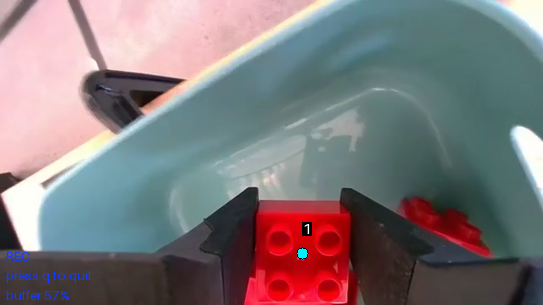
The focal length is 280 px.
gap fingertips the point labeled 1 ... 1 inch
